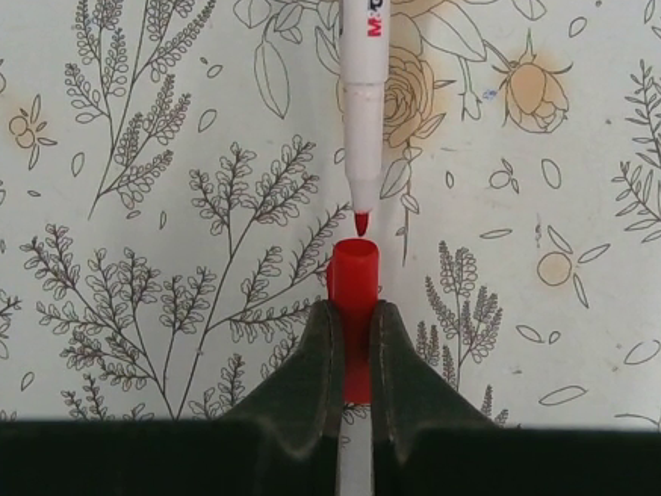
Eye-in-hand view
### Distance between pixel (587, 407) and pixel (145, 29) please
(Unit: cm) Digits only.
15.7

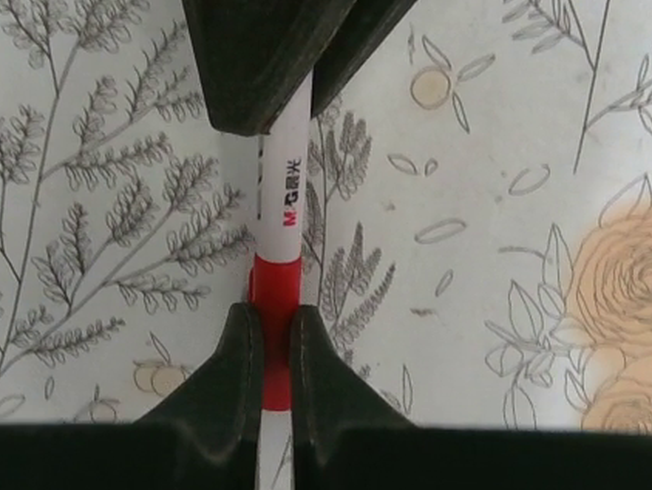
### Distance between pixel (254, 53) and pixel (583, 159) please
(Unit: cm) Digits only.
8.9

